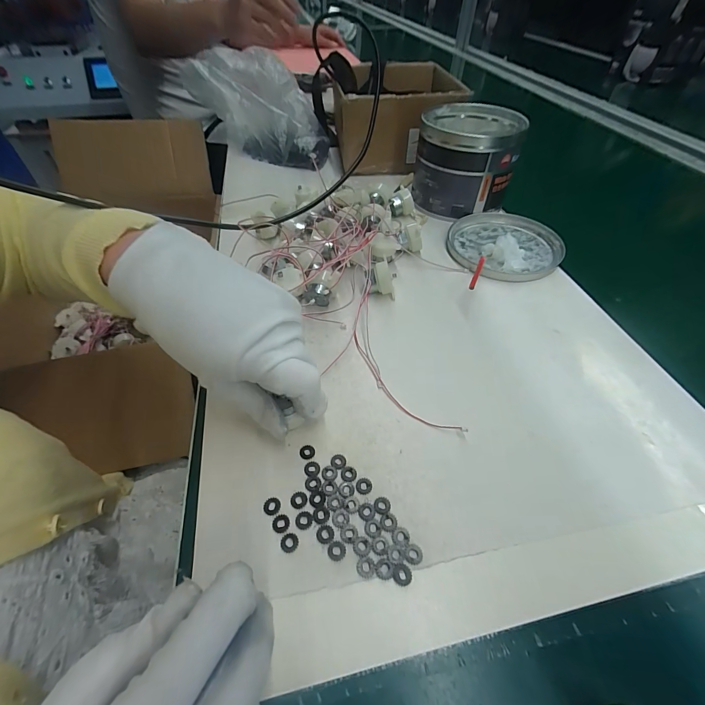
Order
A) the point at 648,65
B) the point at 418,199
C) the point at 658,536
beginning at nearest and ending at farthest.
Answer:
the point at 658,536 → the point at 418,199 → the point at 648,65

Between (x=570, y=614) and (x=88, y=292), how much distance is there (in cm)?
33.8

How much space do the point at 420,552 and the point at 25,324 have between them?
67.1 centimetres

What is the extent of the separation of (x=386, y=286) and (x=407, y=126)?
304 millimetres

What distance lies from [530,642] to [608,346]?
249 millimetres

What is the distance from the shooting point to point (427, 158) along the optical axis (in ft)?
1.406

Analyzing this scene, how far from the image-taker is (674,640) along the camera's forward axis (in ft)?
0.578

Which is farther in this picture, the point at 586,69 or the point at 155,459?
the point at 586,69

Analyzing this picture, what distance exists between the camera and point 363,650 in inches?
6.79

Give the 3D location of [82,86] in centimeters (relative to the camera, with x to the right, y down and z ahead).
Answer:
(-93.8, -92.2, 117.3)

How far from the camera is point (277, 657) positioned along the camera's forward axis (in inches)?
6.73

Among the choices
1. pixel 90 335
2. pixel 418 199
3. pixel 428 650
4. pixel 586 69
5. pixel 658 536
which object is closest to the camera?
pixel 428 650

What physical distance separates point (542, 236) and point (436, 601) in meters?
0.416

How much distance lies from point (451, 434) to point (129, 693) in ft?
0.689

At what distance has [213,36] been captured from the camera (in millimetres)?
646

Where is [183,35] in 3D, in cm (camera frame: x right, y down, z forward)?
(-33.5, -62.7, 66.9)

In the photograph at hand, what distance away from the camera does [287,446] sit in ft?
0.799

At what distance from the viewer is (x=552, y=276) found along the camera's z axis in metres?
0.374

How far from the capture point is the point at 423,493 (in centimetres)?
22.4

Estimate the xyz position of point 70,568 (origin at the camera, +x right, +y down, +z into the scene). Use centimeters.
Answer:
(-17.6, 13.5, 21.1)

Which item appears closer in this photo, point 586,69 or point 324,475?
point 324,475

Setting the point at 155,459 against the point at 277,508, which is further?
the point at 155,459

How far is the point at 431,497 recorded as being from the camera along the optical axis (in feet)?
0.731
